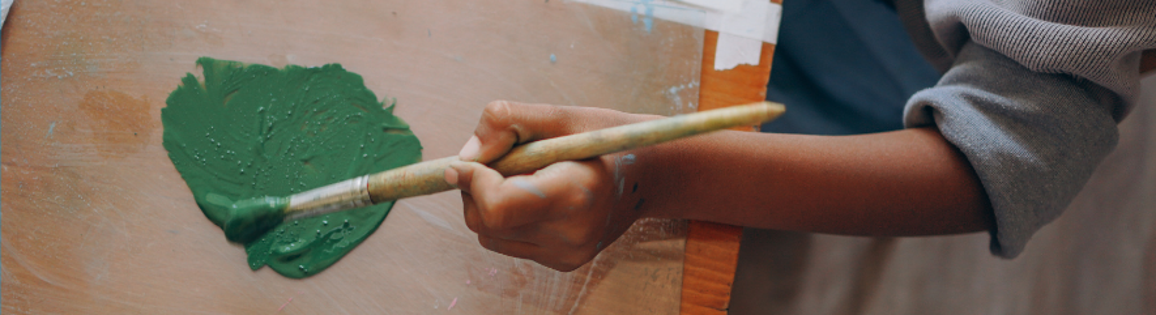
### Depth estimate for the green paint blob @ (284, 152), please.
14.3 inches.

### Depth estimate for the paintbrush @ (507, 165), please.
11.1 inches.

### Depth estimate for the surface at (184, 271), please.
13.9 inches.

